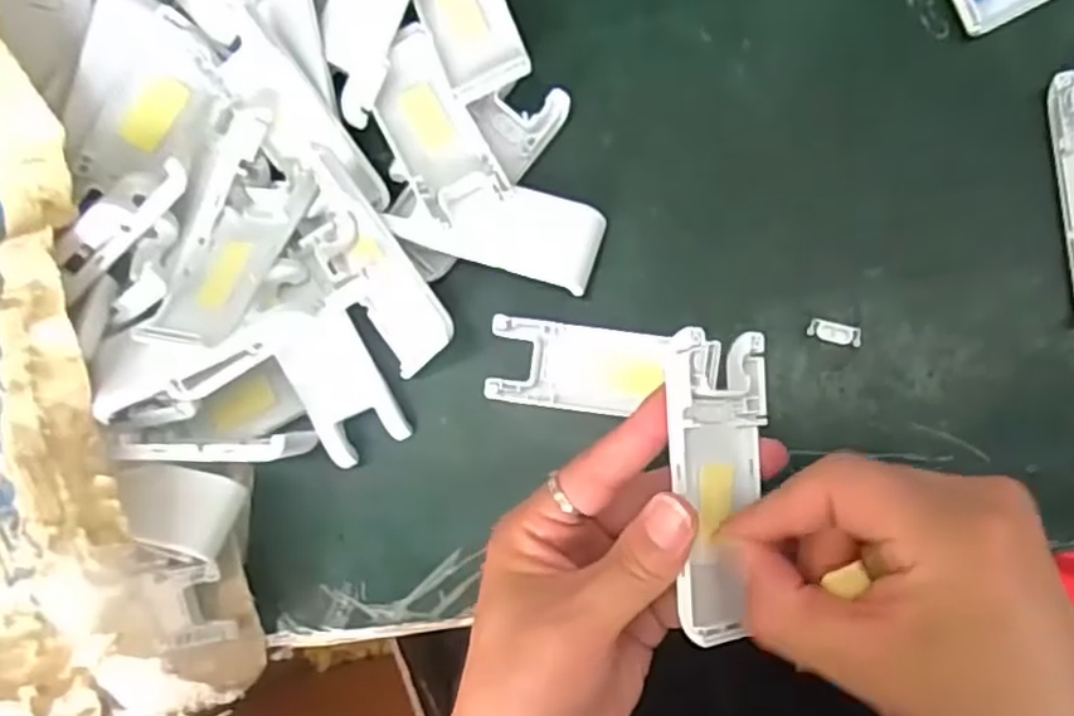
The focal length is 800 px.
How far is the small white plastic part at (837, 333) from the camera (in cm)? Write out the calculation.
Edges: (806, 327), (862, 341)
Actual size ~ 2.6 cm
Apparent size = sqrt((862 - 806)**2 + (341 - 327)**2) = 58 px
Distance = focal length * actual size / apparent size = 800 * 2.6 / 58 = 35.9 cm
